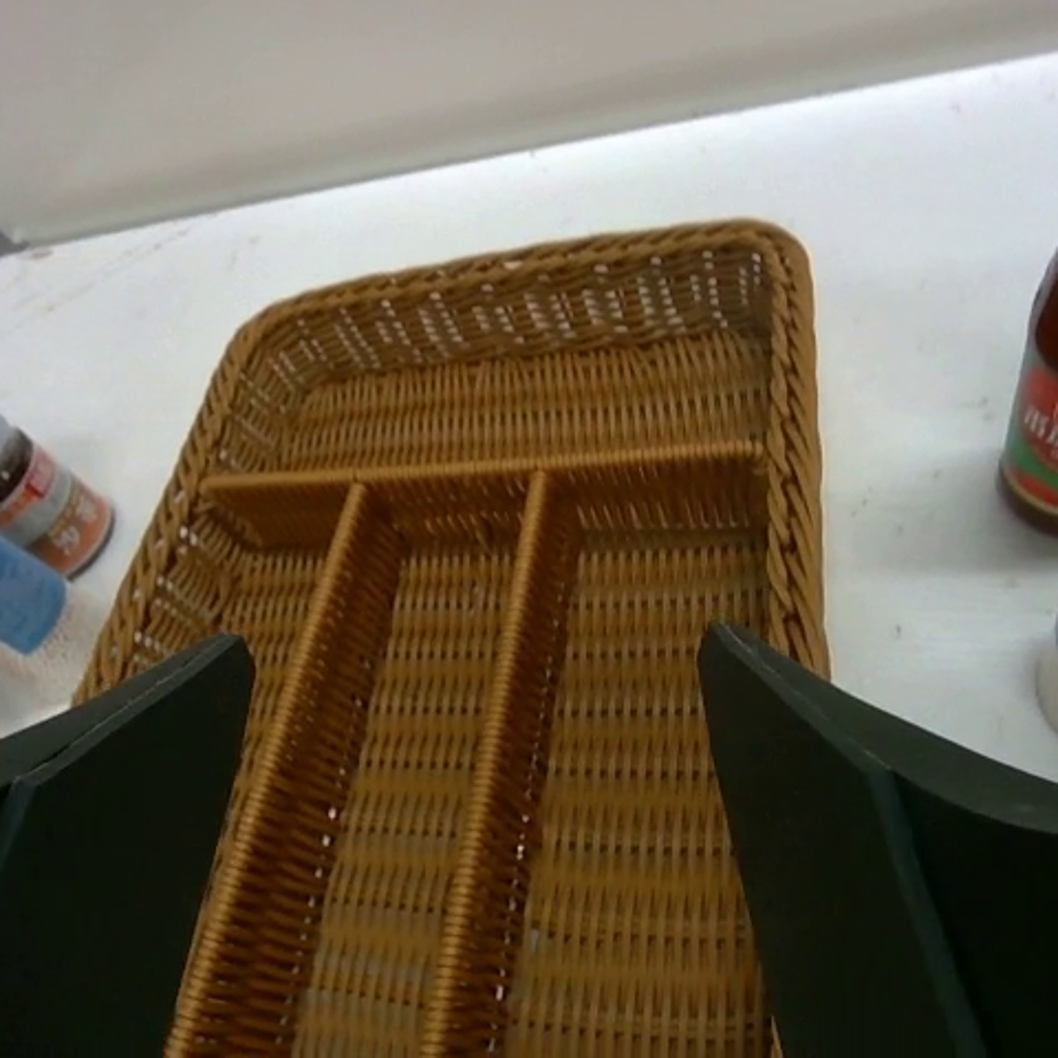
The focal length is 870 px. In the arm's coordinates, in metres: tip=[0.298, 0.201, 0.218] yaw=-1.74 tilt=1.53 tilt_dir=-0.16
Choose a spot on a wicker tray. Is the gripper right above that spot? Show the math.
Wicker tray: at (477, 490)
Going straight down, the gripper lands at: (686, 911)
Error right in the image ≈ -0.055 m
Error up in the image ≈ 0.161 m
Image right, in the arm's axes = (cos(yaw), sin(yaw)) = (cos(-1.74), sin(-1.74)) = (-0.168, -0.986)
Image up, in the arm's axes = (-sin(yaw), cos(yaw)) = (0.986, -0.168)
Move = error right × image right + error up × image up = -0.055 × (-0.168, -0.986) + 0.161 × (0.986, -0.168) = (0.168, 0.027) m
New position = tip + move = (0.298, 0.201) + (0.168, 0.027) = (0.466, 0.228) m
Distance to move = √(0.168² + 0.027²) = 0.170 m
Lined up (within 0.02 m)? 0.170 ≥ 0.02, so no
